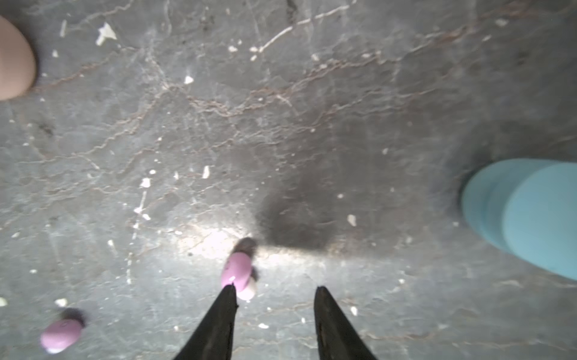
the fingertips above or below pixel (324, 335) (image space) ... Above.
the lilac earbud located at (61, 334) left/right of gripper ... Left.
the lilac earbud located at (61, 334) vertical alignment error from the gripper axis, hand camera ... 59 mm down.
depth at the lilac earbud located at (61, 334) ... 135 mm.
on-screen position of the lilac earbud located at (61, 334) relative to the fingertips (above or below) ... Below.
